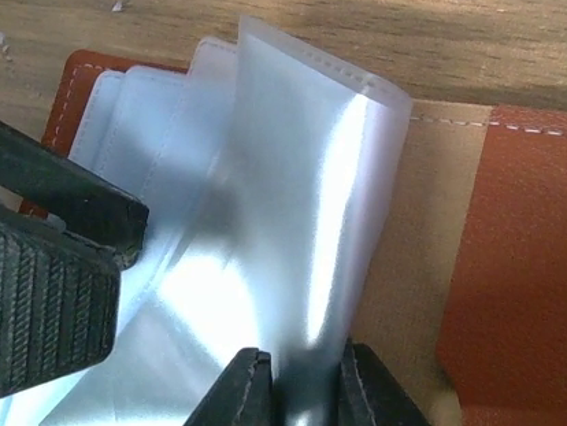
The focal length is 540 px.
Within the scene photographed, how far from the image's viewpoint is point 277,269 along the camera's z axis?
9.2cm

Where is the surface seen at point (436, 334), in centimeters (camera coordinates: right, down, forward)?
(2.7, 2.1, 9.4)

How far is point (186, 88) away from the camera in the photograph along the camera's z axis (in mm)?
112

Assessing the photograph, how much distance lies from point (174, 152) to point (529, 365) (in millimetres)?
78

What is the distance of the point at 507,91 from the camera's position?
9.2cm

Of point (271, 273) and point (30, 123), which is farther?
point (30, 123)

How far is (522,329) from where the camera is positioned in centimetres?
8.7

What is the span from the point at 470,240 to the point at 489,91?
2.7 centimetres

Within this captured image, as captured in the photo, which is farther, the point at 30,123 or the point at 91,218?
the point at 30,123

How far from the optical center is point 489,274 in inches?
3.57

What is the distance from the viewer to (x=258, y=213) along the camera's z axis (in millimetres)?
96

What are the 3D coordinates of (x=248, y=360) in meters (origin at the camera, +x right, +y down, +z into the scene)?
(-0.005, 0.023, 0.086)

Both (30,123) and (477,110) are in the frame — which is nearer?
(477,110)

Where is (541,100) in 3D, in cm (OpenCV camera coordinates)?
(4.4, -1.9, 8.9)

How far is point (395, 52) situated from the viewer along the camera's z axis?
101mm

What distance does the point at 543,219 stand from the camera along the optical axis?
8.8cm

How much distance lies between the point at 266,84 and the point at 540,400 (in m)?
0.071

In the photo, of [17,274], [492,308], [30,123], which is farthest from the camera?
[30,123]

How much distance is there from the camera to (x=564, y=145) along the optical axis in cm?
8.7

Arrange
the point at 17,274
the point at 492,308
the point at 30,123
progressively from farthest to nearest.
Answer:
the point at 30,123 → the point at 492,308 → the point at 17,274
